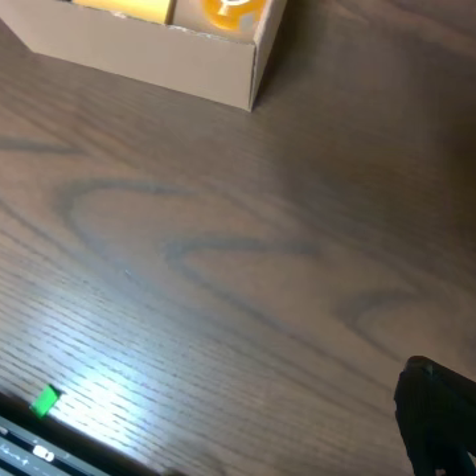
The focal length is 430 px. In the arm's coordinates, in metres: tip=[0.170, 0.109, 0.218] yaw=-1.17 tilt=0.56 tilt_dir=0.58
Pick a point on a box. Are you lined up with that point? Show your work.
Box: at (196, 64)
Where the gripper would land: (219, 320)
Error right in the picture: about -0.012 m
Error up in the picture: about 0.168 m
Picture right, in the arm's axes = (cos(yaw), sin(yaw)) = (cos(-1.17), sin(-1.17)) = (0.390, -0.921)
Picture up, in the arm's axes = (-sin(yaw), cos(yaw)) = (0.921, 0.390)
Move = error right * picture right + error up * picture up = -0.012 * (0.390, -0.921) + 0.168 * (0.921, 0.390) = (0.150, 0.077) m
Goal = tip + move = (0.170, 0.109) + (0.150, 0.077) = (0.320, 0.186) m
Length of the move = sqrt(0.150^2 + 0.077^2) = 0.169 m
Lined up (within 0.02 m)? 0.169 >= 0.02, so no
